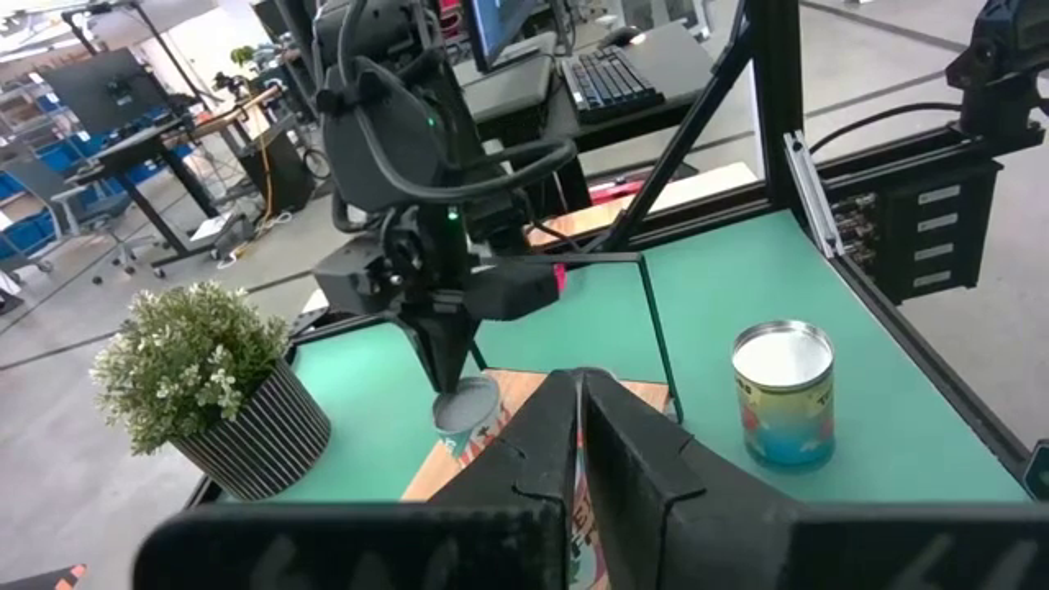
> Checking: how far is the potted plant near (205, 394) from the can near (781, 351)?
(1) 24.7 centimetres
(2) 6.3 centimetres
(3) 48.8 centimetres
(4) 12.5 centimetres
3
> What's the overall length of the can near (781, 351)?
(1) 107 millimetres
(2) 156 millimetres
1
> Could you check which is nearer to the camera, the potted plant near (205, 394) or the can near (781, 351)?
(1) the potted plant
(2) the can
2
